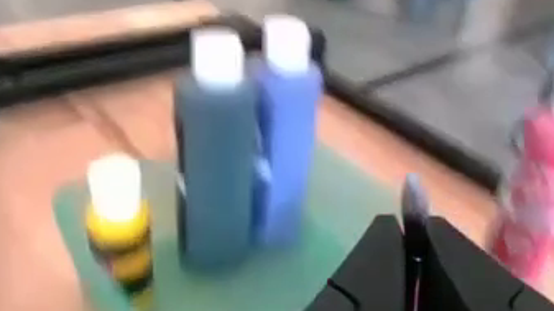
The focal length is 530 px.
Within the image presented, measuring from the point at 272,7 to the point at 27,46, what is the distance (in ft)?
8.827

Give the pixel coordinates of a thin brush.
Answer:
(411, 288)

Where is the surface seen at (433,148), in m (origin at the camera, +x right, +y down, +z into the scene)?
(0.157, -0.007, 0.521)

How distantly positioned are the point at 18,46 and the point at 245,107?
0.423 metres

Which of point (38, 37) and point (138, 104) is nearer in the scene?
point (138, 104)

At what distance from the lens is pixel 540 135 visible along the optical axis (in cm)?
32.0

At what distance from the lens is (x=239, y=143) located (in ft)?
1.114

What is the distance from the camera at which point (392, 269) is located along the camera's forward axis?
7.8 centimetres

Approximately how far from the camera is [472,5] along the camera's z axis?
3691mm

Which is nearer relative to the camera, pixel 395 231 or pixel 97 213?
pixel 395 231

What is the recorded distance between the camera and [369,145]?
0.533 m

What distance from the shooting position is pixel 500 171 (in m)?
0.478

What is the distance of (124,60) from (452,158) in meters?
0.367

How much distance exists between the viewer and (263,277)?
383 millimetres

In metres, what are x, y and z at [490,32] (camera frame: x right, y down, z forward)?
(1.382, -0.801, 3.281)

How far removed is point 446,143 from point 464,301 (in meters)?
0.470

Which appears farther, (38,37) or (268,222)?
(38,37)

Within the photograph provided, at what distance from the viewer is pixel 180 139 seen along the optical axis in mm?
333
